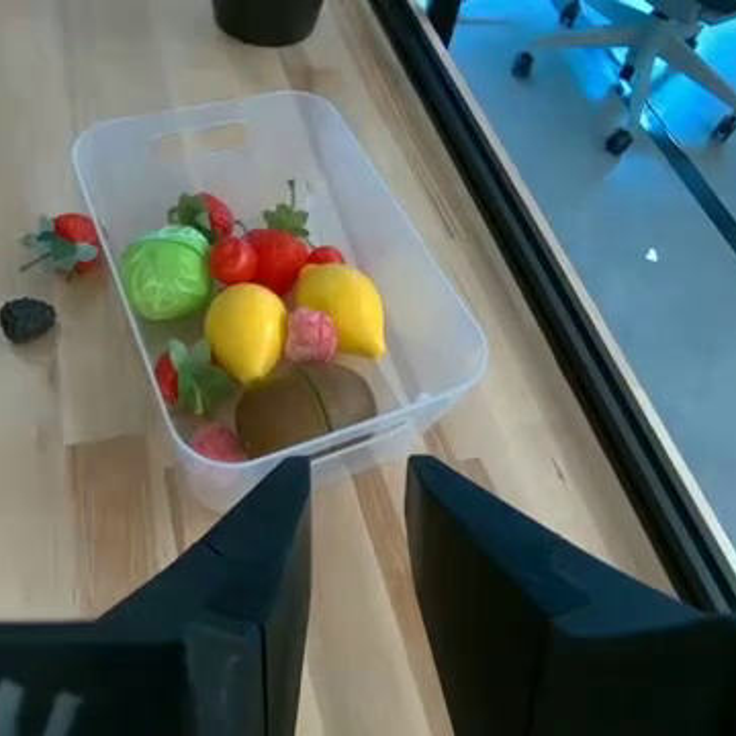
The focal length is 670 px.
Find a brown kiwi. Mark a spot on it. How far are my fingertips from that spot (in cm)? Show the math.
Where the fingertips would meet: pixel (367, 485), depth ≈ 10.9 cm
Brown kiwi: pixel (297, 405), depth ≈ 30.2 cm
Ahead = object depth − fingertip depth = 30.2 − 10.9 = 19.3 cm
Right of the fingertips ≈ -1.3 cm
Down from the fingertips ≈ -0.3 cm
Distance = √(ahead² + right² + down²) = √(19.3² + (-1.3)² + (-0.3)²) = 19.3 cm
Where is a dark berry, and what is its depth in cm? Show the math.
Location: (29, 315)
Opposite edges: (1, 328), (53, 310)
Span in pixels = √((53 − 1)² + (328 − 310)²) = 55 px
Physical span ≈ 2.7 cm
Depth = focal length × physical span / span in pixels = 670 × 2.7 / 55 = 32.9 cm
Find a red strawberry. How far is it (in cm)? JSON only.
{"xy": [64, 244], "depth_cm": 35.1}
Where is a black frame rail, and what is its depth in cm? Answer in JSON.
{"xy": [538, 268], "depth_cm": 39.9}
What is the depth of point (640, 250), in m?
1.646
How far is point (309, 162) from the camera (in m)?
0.416
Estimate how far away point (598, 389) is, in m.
0.359
